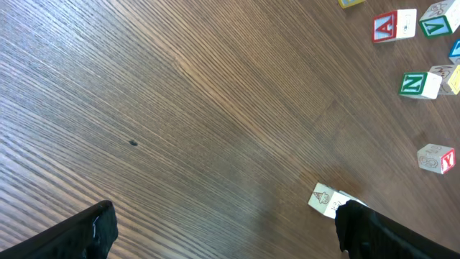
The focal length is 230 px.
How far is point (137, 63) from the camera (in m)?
0.196
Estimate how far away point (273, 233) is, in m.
0.279
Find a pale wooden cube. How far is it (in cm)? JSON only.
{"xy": [420, 85], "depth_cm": 28.9}
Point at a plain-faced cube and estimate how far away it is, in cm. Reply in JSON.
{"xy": [448, 71], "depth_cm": 30.6}
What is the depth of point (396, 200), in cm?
35.4
